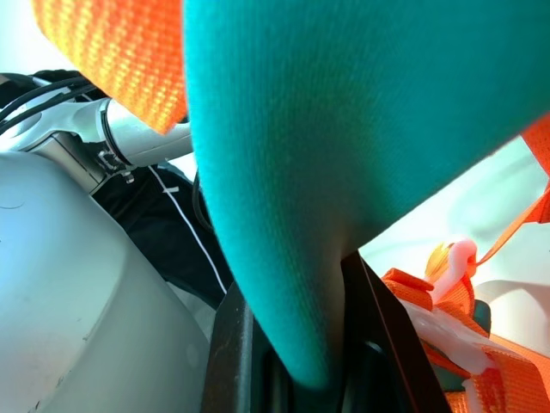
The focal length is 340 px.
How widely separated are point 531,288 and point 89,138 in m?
0.342

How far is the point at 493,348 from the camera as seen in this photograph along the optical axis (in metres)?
0.111

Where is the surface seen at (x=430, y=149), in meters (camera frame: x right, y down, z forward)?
(0.028, -0.010, 0.060)

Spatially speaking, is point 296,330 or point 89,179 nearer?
point 296,330

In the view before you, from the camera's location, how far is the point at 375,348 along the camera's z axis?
0.058m

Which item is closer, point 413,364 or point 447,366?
point 413,364

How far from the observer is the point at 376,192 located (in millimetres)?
63

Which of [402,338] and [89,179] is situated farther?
[89,179]

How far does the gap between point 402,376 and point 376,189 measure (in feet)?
0.105

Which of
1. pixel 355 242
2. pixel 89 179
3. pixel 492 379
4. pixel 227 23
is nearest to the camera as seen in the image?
pixel 227 23

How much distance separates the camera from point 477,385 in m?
0.105

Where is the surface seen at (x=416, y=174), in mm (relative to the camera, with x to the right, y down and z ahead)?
(27, -6, 63)

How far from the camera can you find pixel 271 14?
0.043 meters

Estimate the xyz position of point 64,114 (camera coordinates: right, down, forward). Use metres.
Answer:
(-0.172, -0.076, 0.279)

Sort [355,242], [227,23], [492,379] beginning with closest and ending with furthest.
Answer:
[227,23] < [355,242] < [492,379]

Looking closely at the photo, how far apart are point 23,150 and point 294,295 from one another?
0.977ft

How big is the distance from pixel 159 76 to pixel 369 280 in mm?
57

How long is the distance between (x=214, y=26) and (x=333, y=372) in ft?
0.191

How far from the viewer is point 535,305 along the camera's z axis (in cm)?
20.7

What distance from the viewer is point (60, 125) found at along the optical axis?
0.905ft

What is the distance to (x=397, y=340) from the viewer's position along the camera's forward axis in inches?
2.38

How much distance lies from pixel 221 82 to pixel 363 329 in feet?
0.158

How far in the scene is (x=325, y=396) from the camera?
61 millimetres
